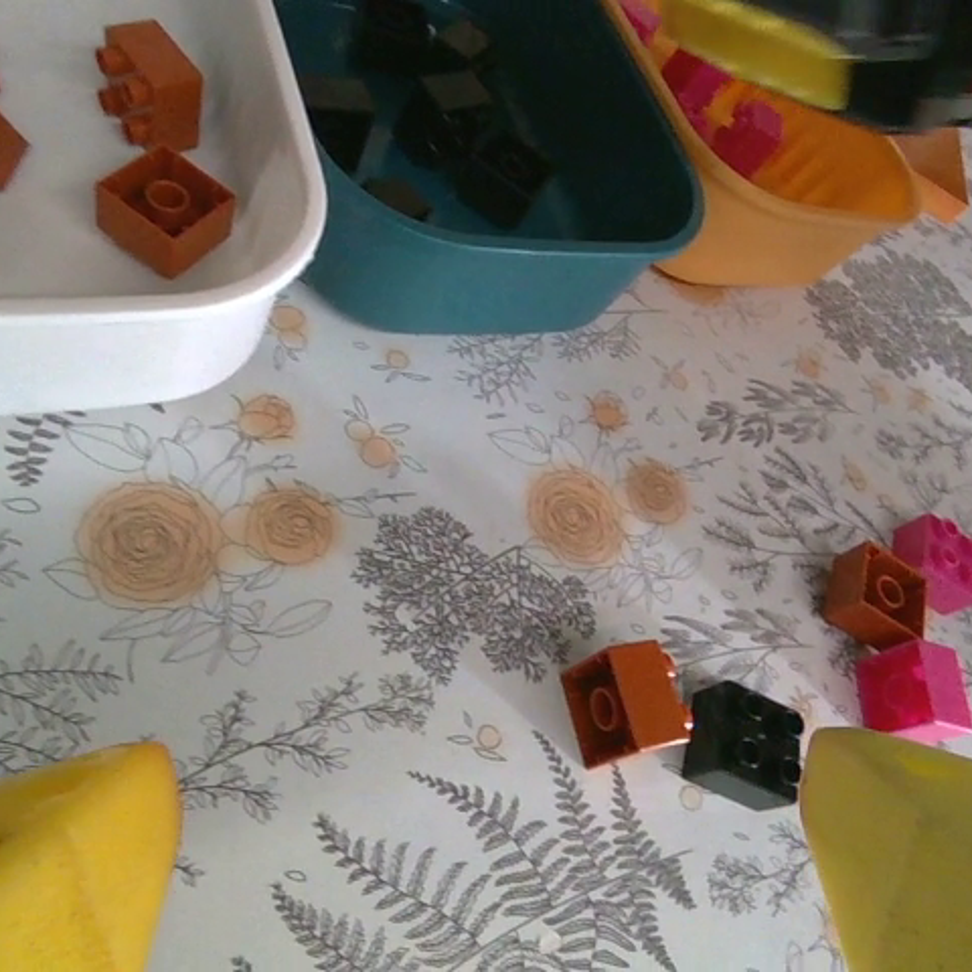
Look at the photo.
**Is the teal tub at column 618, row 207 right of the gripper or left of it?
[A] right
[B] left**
A

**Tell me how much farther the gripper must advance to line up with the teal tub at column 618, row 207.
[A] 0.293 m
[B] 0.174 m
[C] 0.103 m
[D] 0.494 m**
A

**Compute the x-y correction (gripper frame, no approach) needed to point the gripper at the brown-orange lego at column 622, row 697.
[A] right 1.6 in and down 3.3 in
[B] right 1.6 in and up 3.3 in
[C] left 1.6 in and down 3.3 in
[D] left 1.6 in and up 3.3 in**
A

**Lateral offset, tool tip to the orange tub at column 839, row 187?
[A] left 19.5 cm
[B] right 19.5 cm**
B

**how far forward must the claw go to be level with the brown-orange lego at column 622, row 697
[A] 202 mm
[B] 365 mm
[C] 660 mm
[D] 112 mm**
D

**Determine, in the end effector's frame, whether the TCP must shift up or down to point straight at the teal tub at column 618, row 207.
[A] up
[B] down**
A

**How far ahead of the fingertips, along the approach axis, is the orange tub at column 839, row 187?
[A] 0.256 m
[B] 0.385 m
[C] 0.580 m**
B

